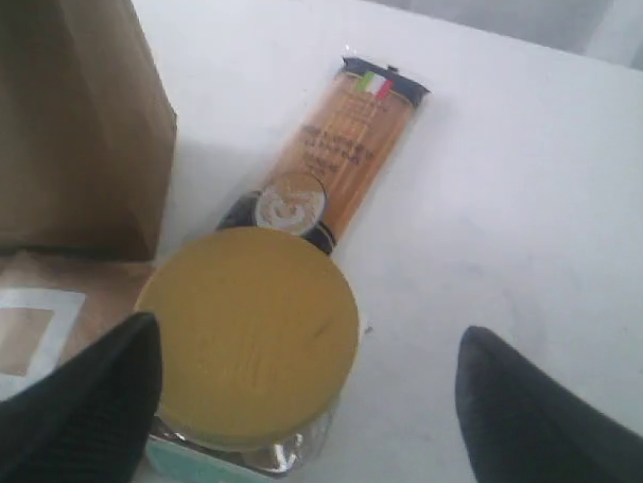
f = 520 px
[request] camera to the spot at (235,315) distance pls
[reply] 8.3 inches.
[request] Determine whether the jar at (253,327) is located at a distance greater than 3.5 inches from the camera.
[reply] Yep.
[request] For this image, determine the depth of the spot at (213,478).
[reply] 9.8 inches.
[request] what depth is the spot at (209,154) at
[reply] 17.7 inches.
[request] How far is the spot at (331,183) from me, looking through this camera?
[reply] 16.3 inches.
[request] ok so the spot at (618,151) and the spot at (394,303), which one is further away from the camera in this shot
[reply] The spot at (618,151).
